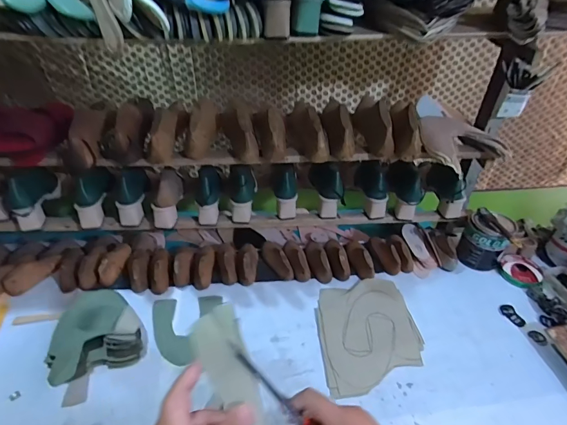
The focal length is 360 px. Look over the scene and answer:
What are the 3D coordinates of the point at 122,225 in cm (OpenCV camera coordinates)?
(-39.6, 3.1, 89.7)

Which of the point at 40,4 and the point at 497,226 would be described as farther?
the point at 497,226

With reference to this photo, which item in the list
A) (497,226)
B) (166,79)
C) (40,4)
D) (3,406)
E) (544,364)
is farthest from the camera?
(166,79)

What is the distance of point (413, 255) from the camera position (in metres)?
0.980

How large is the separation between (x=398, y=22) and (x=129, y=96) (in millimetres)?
769

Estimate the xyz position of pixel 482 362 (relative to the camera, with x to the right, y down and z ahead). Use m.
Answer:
(0.422, 0.319, 0.772)

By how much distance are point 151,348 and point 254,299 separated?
9.73 inches

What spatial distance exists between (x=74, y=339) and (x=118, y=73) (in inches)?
27.87

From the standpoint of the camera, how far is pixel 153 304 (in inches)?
33.66

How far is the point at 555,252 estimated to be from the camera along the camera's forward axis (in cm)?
96.9

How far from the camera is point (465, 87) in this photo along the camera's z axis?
112.5 centimetres

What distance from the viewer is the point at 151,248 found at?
1.099m

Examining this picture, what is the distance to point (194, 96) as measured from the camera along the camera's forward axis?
1.071m

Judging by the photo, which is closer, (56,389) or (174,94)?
(56,389)

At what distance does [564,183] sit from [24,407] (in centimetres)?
174.5

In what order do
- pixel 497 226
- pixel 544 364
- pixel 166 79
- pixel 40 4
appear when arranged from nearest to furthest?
1. pixel 40 4
2. pixel 544 364
3. pixel 497 226
4. pixel 166 79

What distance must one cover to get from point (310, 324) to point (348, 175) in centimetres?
52.5

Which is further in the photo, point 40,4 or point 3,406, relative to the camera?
point 3,406

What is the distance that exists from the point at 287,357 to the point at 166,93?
792 millimetres

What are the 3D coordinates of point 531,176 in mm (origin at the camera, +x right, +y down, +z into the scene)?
(917, -135, 1350)

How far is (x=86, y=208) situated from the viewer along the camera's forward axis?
2.838ft

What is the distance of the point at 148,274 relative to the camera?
0.906 m

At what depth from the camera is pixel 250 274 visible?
90.4cm
